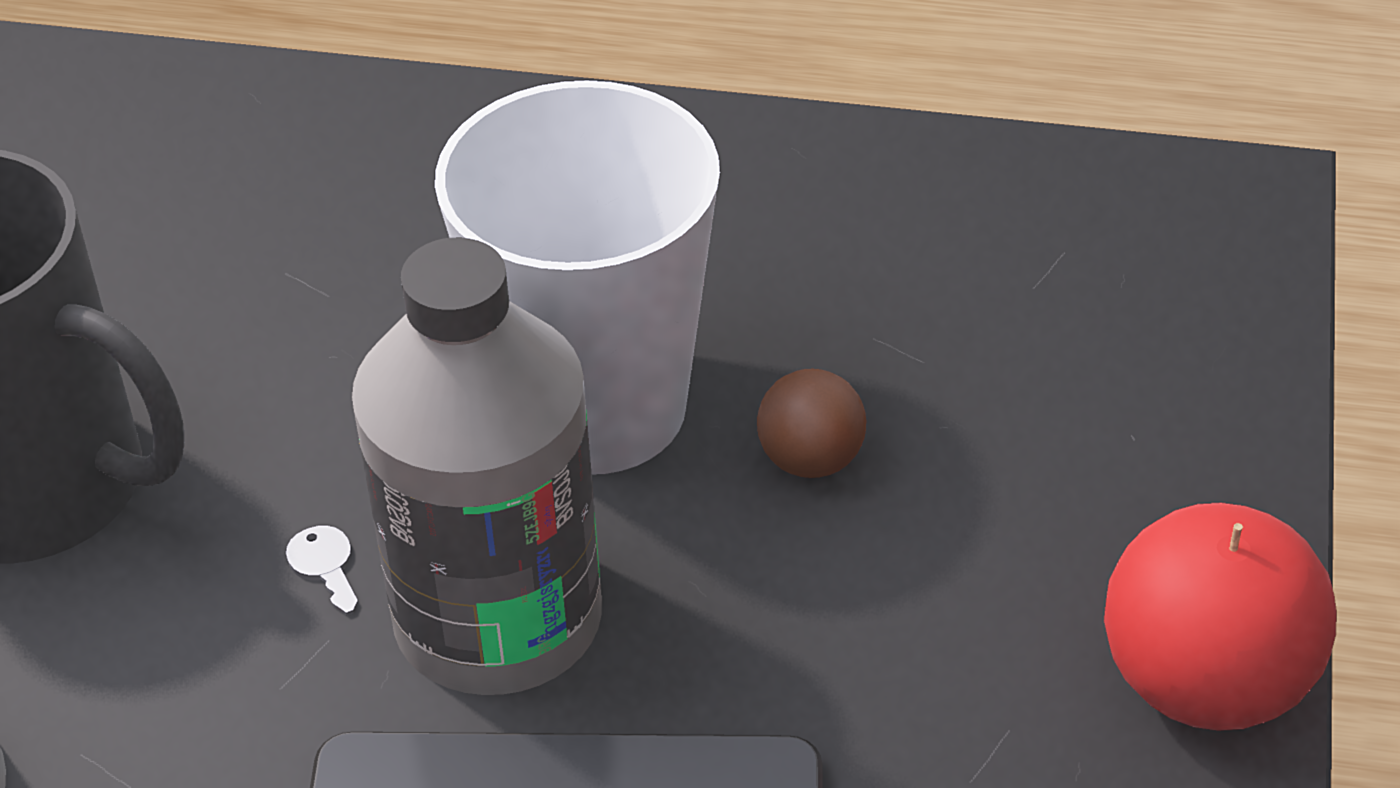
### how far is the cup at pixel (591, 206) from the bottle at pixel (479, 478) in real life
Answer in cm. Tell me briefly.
Looks like 16.9 cm.

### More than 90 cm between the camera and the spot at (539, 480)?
no

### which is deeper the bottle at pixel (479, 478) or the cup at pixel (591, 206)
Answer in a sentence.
The farther one is the cup.

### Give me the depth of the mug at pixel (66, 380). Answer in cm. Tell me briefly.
Maybe 80.0 cm.

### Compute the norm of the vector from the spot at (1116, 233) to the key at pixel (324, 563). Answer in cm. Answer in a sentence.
I'd say 32.5 cm.

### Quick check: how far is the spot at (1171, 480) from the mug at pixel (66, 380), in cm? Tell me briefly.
Looks like 37.1 cm.

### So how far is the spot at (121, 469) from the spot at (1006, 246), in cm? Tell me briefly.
approx 33.6 cm

